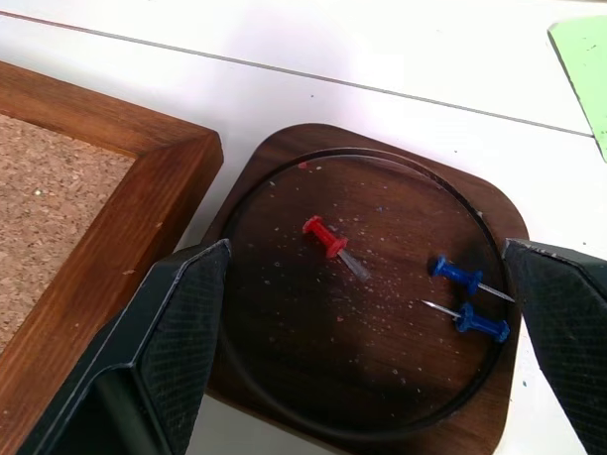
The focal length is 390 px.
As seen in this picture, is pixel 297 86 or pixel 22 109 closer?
pixel 22 109

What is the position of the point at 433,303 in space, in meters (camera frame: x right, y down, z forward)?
(0.039, 0.023, 0.115)

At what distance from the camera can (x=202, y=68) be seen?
0.166m

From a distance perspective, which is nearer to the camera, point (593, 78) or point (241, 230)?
point (241, 230)

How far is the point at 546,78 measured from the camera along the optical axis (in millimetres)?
183

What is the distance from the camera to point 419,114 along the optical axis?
166 millimetres

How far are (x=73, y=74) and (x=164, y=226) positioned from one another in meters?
0.087

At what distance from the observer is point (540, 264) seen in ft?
0.282

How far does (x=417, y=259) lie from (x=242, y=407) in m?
0.066

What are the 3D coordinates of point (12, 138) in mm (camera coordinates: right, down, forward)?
(-97, -30, 129)

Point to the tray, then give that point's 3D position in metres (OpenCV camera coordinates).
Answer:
(290, 170), at (-0.004, -0.019, 0.130)

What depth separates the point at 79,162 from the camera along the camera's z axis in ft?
0.416

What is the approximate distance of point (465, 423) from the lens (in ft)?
0.334

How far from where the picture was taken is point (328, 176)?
13.2cm

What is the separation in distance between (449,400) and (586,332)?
45 mm

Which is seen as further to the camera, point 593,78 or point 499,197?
point 593,78

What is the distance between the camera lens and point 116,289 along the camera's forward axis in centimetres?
10.3
